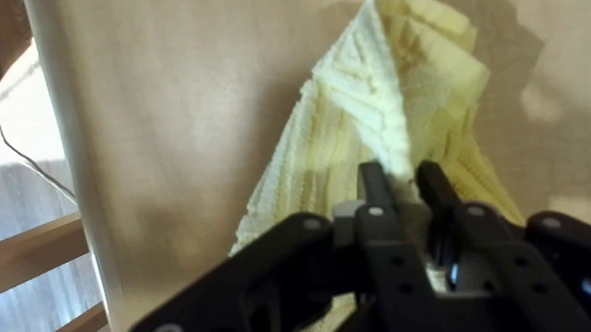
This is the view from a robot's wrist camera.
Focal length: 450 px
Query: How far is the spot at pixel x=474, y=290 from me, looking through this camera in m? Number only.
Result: 0.112
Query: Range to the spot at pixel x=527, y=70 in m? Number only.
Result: 0.186
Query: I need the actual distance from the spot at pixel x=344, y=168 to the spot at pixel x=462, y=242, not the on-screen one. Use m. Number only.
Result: 0.065
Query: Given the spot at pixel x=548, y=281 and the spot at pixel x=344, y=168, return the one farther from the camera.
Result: spot at pixel x=344, y=168
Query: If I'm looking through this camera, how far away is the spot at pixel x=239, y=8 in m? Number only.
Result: 0.218
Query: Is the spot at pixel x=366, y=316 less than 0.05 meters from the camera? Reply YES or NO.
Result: NO
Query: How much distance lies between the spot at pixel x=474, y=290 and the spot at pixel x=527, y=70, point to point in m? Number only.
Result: 0.116
